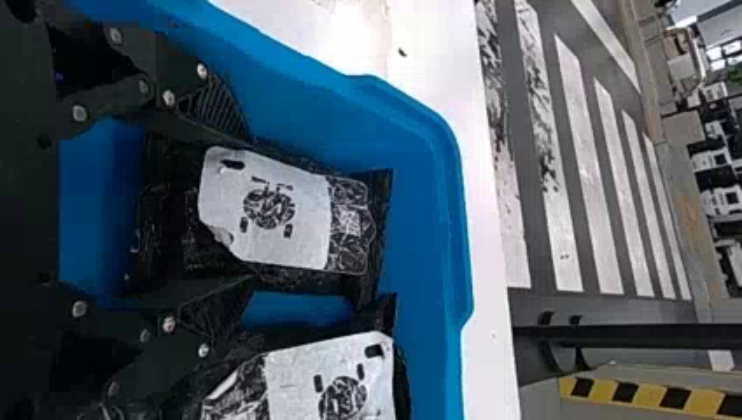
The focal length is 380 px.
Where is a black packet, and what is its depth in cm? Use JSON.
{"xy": [179, 249], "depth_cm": 16.6}
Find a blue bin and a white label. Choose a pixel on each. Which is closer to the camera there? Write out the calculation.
Blue bin: pixel (342, 118), depth ~ 20.4 cm
White label: pixel (263, 200), depth ~ 18.1 cm
Compare the depths: 18.1 < 20.4
Answer: white label
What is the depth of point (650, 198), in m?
4.48
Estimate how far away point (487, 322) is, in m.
0.34
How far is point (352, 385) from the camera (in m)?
0.18
